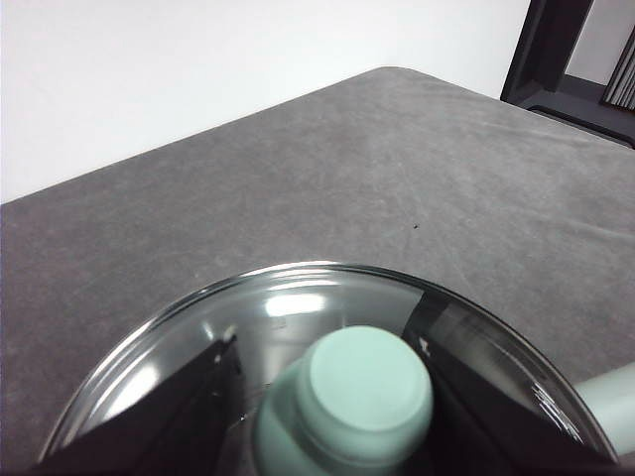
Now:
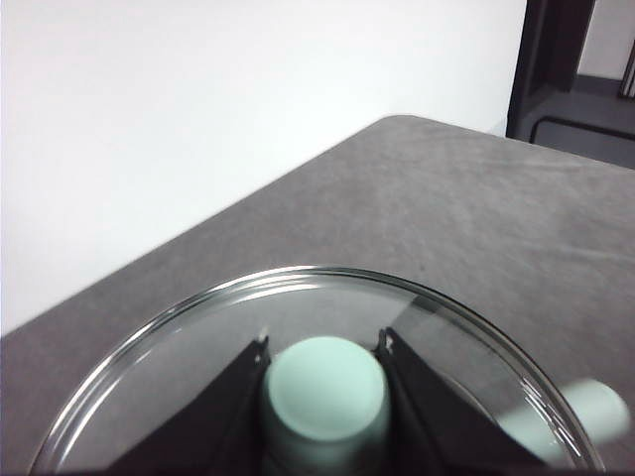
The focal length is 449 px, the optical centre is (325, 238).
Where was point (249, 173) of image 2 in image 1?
[224, 98]
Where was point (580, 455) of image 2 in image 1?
moved
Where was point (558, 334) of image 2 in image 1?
[567, 313]
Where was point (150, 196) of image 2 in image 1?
[98, 102]
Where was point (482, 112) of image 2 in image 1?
[478, 87]
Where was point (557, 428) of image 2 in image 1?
moved
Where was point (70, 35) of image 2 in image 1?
out of view
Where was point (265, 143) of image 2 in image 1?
[246, 66]
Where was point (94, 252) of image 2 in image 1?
[20, 159]
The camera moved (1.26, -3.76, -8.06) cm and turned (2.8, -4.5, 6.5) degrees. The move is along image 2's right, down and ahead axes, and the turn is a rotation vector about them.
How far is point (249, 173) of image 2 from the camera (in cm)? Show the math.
In image 1: (224, 98)
Lens distortion: small
Corrected for the turn = (224, 98) rotated by (-2.8, 4.5, -6.5) degrees = (248, 134)
Parallax in y = 134 - 173 = -39 px
Pixels from centre = 134 - 238 = -104 px
Depth = (focal length × move down - pixels from centre × move ahead) / parallax = (449 × (-3.76) - (-104) × (-8.06)) / (-39) = (-1688.24 - 838.24) / (-39) = -2526.48 / (-39) = 64.8 cm
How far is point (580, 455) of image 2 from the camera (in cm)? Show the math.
In image 1: it moved, so can't triangulate
Depth ≈ 13.5 cm
